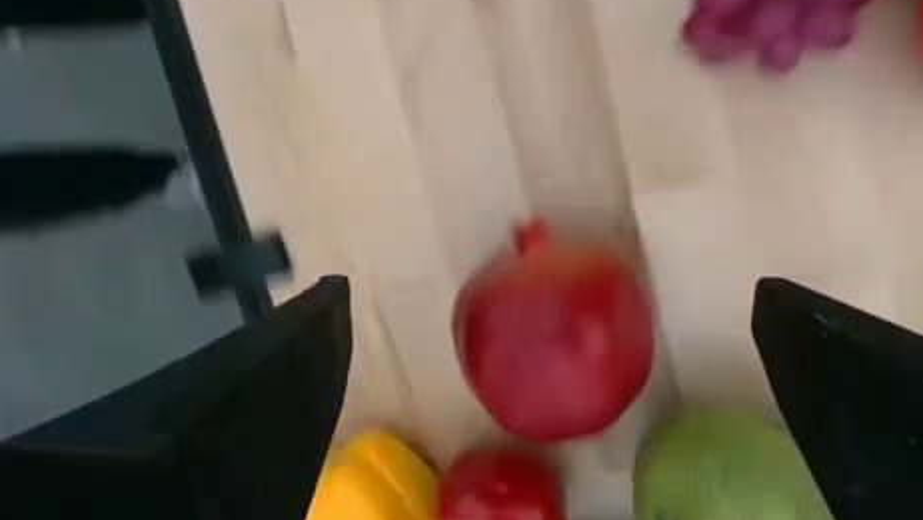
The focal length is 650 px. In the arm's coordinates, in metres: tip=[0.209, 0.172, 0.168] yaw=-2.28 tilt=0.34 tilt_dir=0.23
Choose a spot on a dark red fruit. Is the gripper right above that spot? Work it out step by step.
Dark red fruit: at (554, 335)
Spot straight below the gripper: (644, 168)
Gap right in the image ≈ -0.024 m
Gap up in the image ≈ -0.051 m
Image right, in the arm's axes = (cos(yaw), sin(yaw)) = (cos(-2.28), sin(-2.28)) = (-0.651, -0.759)
Image up, in the arm's axes = (-sin(yaw), cos(yaw)) = (0.759, -0.651)
Move = gap right * image right + gap up * image up = -0.024 * (-0.651, -0.759) + (-0.051) * (0.759, -0.651) = (-0.023, 0.051) m
New position = tip + move = (0.209, 0.172) + (-0.023, 0.051) = (0.186, 0.223) m
Distance to move = sqrt((-0.023)^2 + 0.051^2) = 0.056 m
Lined up (within 0.02 m)? 0.056 >= 0.02, so no
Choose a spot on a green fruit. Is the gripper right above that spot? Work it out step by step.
Green fruit: at (730, 481)
Spot straight below the gripper: (644, 168)
Gap right in the image ≈ 0.039 m
Gap up in the image ≈ -0.109 m
Image right, in the arm's axes = (cos(yaw), sin(yaw)) = (cos(-2.28), sin(-2.28)) = (-0.651, -0.759)
Image up, in the arm's axes = (-sin(yaw), cos(yaw)) = (0.759, -0.651)
Move = gap right * image right + gap up * image up = 0.039 * (-0.651, -0.759) + (-0.109) * (0.759, -0.651) = (-0.108, 0.041) m
New position = tip + move = (0.209, 0.172) + (-0.108, 0.041) = (0.101, 0.213) m
Distance to move = sqrt((-0.108)^2 + 0.041^2) = 0.116 m
Lined up (within 0.02 m)? 0.116 >= 0.02, so no
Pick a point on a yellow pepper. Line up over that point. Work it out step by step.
Yellow pepper: at (376, 493)
Spot straight below the gripper: (644, 168)
Gap right in the image ≈ -0.115 m
Gap up in the image ≈ -0.154 m
Image right, in the arm's axes = (cos(yaw), sin(yaw)) = (cos(-2.28), sin(-2.28)) = (-0.651, -0.759)
Image up, in the arm's axes = (-sin(yaw), cos(yaw)) = (0.759, -0.651)
Move = gap right * image right + gap up * image up = -0.115 * (-0.651, -0.759) + (-0.154) * (0.759, -0.651) = (-0.042, 0.188) m
New position = tip + move = (0.209, 0.172) + (-0.042, 0.188) = (0.167, 0.360) m
Distance to move = sqrt((-0.042)^2 + 0.188^2) = 0.193 m
Already lined up (within 0.02 m)? 0.193 >= 0.02, so no
